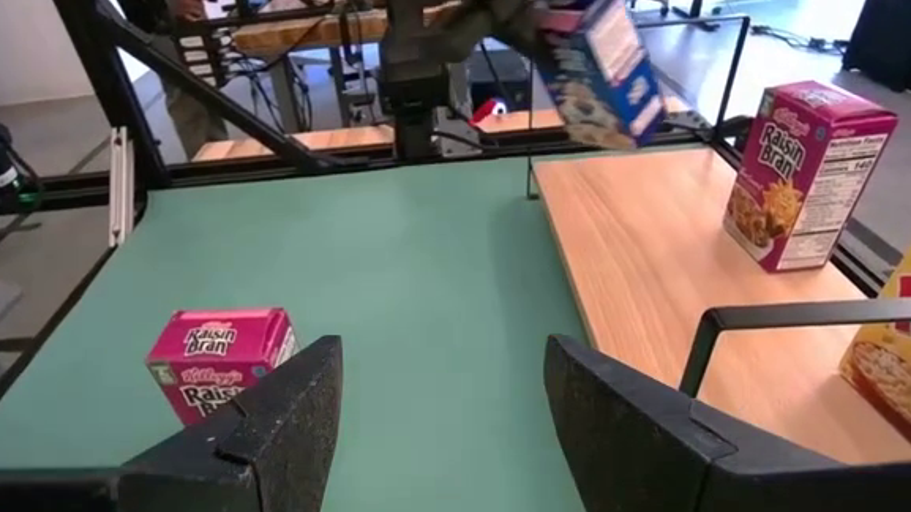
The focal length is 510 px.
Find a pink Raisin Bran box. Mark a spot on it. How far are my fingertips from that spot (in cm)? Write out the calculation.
Where the fingertips would meet: at (459, 360), depth ≈ 10.9 cm
Pink Raisin Bran box: at (818, 128), depth ≈ 32.6 cm
Forward = object depth - fingertip depth = 32.6 - 10.9 = 21.7 cm
Right of the fingertips ≈ 25.3 cm
Down from the fingertips ≈ -11.1 cm
Straight-line distance = √(forward² + right² + down²) = √(21.7² + 25.3² + (-11.1)²) = 35.1 cm
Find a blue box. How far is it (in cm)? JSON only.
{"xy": [602, 82], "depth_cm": 36.4}
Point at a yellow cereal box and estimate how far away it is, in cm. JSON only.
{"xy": [878, 362], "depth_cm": 28.2}
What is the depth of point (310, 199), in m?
0.656
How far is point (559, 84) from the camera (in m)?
0.395
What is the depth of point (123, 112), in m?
0.639
